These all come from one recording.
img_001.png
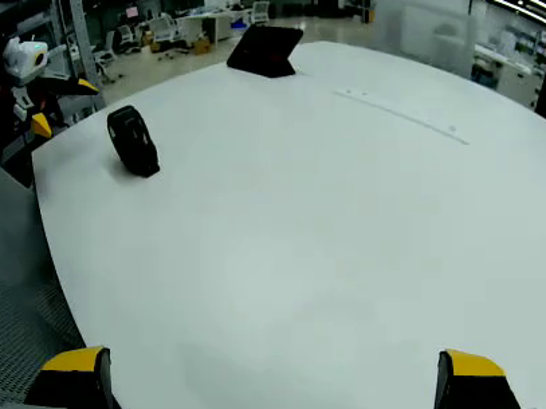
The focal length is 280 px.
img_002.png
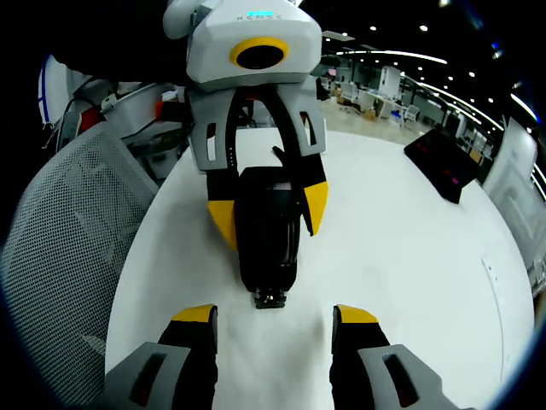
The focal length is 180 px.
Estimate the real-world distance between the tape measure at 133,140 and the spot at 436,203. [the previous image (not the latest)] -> Straight-line distance, the tape measure at 133,140 to the spot at 436,203: 0.393 metres.
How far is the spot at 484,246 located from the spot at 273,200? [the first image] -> The direct distance between the spot at 484,246 and the spot at 273,200 works out to 0.246 metres.
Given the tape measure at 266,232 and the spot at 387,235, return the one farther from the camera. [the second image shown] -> Between the tape measure at 266,232 and the spot at 387,235, the object deeper in the scene is the spot at 387,235.
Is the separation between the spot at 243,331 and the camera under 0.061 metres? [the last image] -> nope
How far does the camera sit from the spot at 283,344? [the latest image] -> Relative to the camera, the spot at 283,344 sits at a depth of 0.120 metres.
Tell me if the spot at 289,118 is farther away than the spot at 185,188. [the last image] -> nope
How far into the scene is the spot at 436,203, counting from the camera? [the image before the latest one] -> Relative to the camera, the spot at 436,203 sits at a depth of 0.300 metres.
